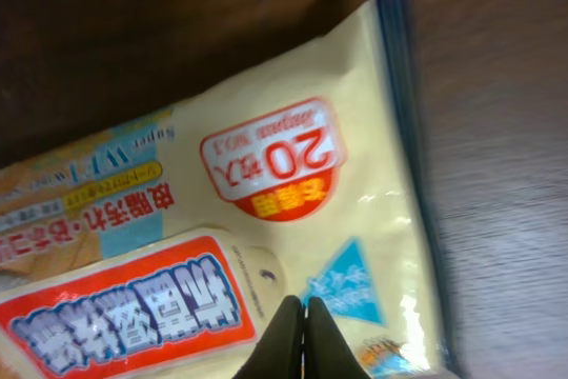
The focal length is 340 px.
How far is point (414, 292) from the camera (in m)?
0.13
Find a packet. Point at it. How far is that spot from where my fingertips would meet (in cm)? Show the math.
Where the fingertips would meet: at (301, 313), depth ≈ 9.5 cm
Packet: at (261, 166), depth ≈ 10.8 cm
Forward = object depth - fingertip depth = 10.8 - 9.5 = 1.3 cm
Right of the fingertips ≈ -1.3 cm
Down from the fingertips ≈ -4.2 cm
Straight-line distance = √(forward² + right² + down²) = √(1.3² + (-1.3)² + (-4.2)²) = 4.6 cm
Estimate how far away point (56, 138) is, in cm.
12.8
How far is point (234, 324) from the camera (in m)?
0.12
